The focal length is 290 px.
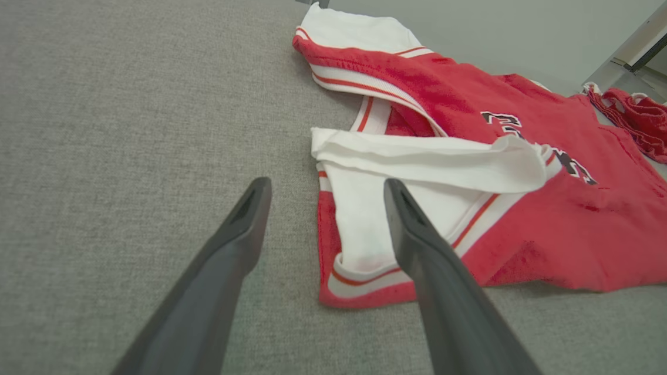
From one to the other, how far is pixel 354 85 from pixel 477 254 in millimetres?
131

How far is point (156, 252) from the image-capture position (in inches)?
4.59

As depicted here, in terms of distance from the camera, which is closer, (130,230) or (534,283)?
(130,230)

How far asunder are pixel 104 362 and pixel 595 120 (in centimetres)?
51.3

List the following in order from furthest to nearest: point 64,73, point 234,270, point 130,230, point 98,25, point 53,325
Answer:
point 98,25
point 64,73
point 130,230
point 53,325
point 234,270

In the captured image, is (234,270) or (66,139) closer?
(234,270)

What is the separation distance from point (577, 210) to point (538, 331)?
0.315 feet

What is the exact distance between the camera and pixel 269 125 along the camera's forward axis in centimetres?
17.5

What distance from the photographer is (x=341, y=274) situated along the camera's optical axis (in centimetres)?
12.4

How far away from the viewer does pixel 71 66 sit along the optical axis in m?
0.15

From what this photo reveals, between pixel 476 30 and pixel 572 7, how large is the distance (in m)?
0.28

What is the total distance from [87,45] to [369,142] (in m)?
0.19

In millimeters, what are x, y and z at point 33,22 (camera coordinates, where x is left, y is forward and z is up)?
(205, 167, 112)

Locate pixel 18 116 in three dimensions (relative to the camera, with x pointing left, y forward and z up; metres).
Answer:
(0.158, 0.127, 0.035)

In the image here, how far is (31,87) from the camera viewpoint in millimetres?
138

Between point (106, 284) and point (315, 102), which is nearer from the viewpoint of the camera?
point (106, 284)

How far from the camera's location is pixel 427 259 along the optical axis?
0.08 metres

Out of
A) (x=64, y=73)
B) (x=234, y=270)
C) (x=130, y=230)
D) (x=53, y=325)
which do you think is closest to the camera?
(x=234, y=270)

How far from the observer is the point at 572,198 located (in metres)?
0.20

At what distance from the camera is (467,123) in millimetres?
191

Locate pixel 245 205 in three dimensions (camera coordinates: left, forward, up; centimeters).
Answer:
(2.8, 9.0, -0.6)

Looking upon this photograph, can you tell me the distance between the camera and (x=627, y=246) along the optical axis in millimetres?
211

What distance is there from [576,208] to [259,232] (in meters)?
0.23
